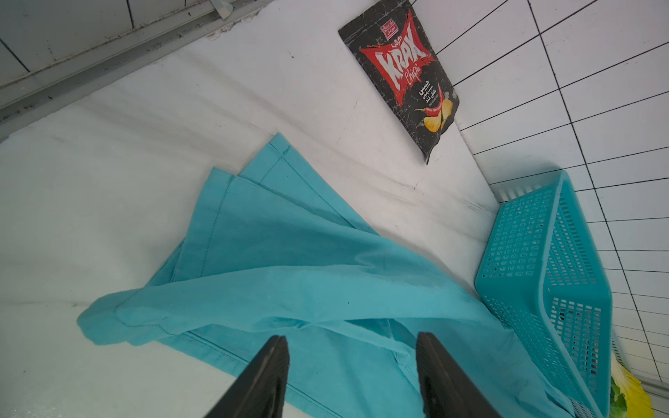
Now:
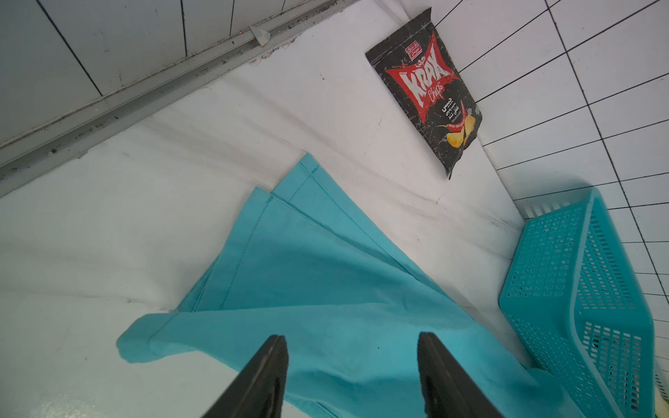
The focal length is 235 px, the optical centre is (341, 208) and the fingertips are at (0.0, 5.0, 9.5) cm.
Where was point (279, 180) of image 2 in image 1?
[246, 162]
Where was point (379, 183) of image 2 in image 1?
[356, 168]
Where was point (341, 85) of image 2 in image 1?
[313, 64]
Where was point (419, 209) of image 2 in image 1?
[397, 195]
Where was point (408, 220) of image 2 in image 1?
[386, 206]
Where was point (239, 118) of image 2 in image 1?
[197, 99]
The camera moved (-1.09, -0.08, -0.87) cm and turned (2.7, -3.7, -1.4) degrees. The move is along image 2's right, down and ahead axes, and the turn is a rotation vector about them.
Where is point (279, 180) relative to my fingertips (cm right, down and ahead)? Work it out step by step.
In image 1: (246, 162)
Lens distortion: small
With the camera's turn undone = (246, 162) rotated by (-2.7, 3.7, 1.4) degrees = (265, 172)
Shift in x = 265 − 279 = -14 px
Pixels from centre = 265 − 341 = -76 px
Depth = (focal length × move right − pixels from centre × move ahead) / shift = (235 × (-1.09) − (-76) × (-0.87)) / (-14) = (-256.15 − 66.12) / (-14) = -322.27 / (-14) = 23.0 cm
Right of the camera ≈ -6.0 cm
Down from the camera ≈ -2.6 cm
Offset = (right, down, depth) − fingertips = (-6.0, -2.6, 23.0) − (0.0, 5.0, 9.5) = (-6.0, -7.6, 13.5) cm
Between the fingers? no
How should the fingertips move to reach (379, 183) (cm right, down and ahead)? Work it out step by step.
In image 1: (356, 168)
Lens distortion: small
With the camera's turn undone = (356, 168) rotated by (-2.7, 3.7, 1.4) degrees = (372, 180)
Shift in x = 372 − 379 = -7 px, too small to triangulate
Depth ≈ 29.5 cm
Right of the camera ≈ 4.8 cm
Down from the camera ≈ -2.9 cm
Offset = (right, down, depth) − fingertips = (4.8, -2.9, 29.5) − (0.0, 5.0, 9.5) = (4.8, -7.9, 20.0) cm
Between the fingers? no
